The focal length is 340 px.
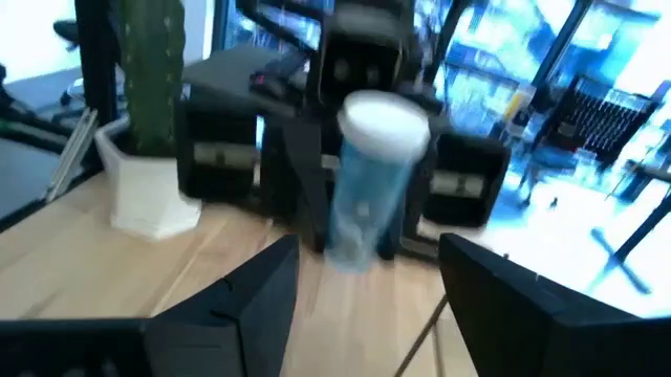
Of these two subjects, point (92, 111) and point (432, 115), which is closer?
point (432, 115)

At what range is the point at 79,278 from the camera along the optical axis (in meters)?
0.41

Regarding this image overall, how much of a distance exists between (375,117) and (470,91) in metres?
3.55

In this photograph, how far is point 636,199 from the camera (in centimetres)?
342.1

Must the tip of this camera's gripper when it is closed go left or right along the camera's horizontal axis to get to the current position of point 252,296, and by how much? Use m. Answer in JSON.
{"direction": "left", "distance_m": 0.028}

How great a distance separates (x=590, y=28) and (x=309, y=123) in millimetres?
3990

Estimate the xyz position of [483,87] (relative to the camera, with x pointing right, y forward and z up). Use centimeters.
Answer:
(136.9, 327.2, 97.6)

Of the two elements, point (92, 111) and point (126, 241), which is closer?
point (126, 241)

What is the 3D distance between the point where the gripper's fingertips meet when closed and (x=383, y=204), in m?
0.01

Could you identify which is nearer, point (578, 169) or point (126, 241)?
point (126, 241)

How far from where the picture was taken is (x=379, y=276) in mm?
558

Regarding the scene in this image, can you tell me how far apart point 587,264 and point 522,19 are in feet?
7.25

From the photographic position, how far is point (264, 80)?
0.94 metres

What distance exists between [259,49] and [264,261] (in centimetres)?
135.8

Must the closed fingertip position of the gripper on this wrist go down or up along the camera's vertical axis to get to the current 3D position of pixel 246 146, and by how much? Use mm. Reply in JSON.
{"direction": "up", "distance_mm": 41}

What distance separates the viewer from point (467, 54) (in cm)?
319.8

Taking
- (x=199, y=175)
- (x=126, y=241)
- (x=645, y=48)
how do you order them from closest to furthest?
(x=199, y=175)
(x=126, y=241)
(x=645, y=48)

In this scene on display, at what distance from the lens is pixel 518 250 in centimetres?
235.2

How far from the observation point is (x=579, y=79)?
6.032ft

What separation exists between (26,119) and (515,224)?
284.7 centimetres

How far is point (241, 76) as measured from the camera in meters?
0.99

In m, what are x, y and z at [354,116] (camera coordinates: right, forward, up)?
(0.004, 0.102, 0.021)

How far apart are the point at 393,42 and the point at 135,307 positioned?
409mm

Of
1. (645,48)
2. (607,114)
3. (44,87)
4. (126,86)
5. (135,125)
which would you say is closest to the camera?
(126,86)

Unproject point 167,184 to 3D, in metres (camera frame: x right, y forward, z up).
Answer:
(-0.230, 0.443, 0.004)

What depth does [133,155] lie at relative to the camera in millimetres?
446

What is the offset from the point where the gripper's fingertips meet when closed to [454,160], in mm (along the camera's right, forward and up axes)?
(55, 89, 35)
